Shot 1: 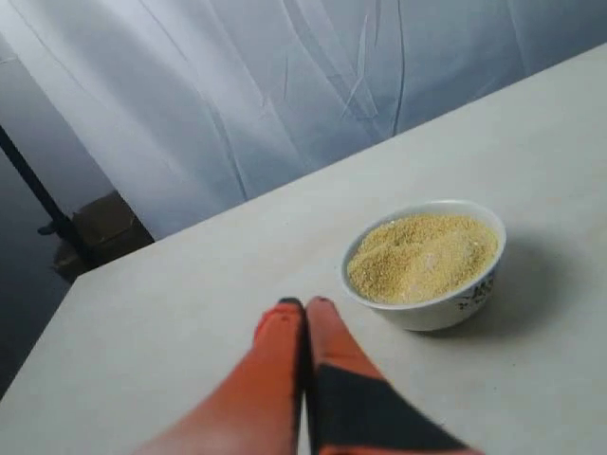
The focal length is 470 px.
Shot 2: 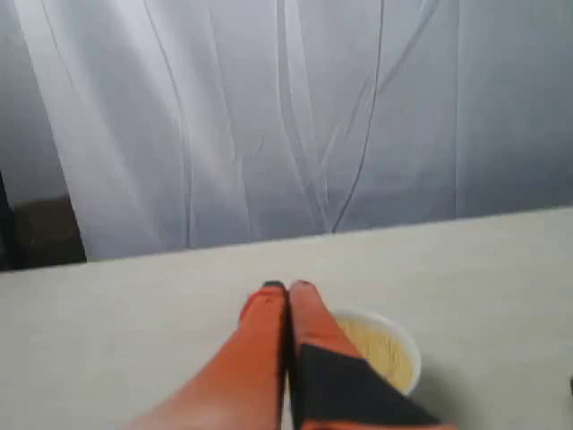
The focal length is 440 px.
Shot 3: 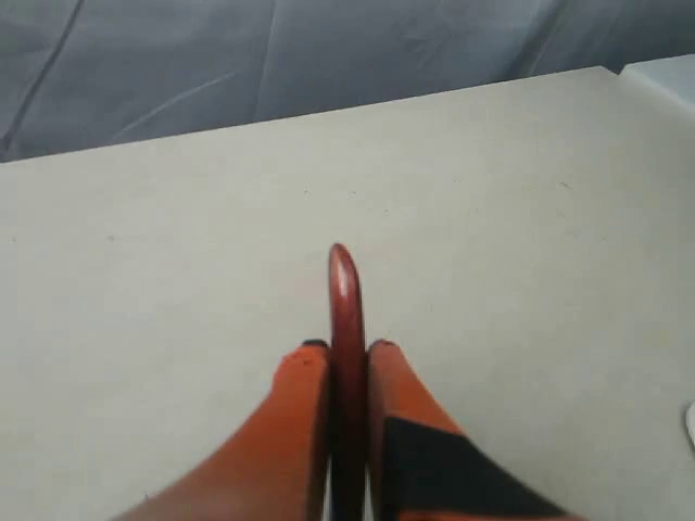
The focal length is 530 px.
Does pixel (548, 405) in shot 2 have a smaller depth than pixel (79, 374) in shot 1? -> Yep.
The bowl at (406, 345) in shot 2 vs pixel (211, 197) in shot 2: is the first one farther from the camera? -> Nope.
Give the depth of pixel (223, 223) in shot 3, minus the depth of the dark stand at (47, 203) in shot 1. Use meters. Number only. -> -0.499
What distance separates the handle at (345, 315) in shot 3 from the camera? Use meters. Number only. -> 0.111
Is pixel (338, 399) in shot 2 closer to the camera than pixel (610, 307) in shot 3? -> Yep.
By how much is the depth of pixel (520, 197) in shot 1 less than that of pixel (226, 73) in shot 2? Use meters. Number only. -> 0.317
